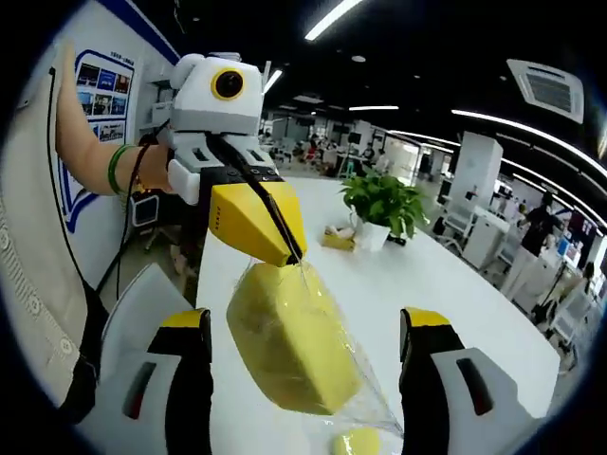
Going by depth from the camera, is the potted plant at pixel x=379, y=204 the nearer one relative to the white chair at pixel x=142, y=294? No
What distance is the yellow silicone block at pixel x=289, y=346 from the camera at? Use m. It's roughly 0.077 metres from the lens.
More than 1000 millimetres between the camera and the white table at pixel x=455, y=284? No
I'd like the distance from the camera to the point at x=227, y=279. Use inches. Maybe 21.7 inches.
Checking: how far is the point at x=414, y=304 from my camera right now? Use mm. About 537 millimetres.
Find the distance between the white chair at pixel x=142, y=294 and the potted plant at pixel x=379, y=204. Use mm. roughly 732 millimetres
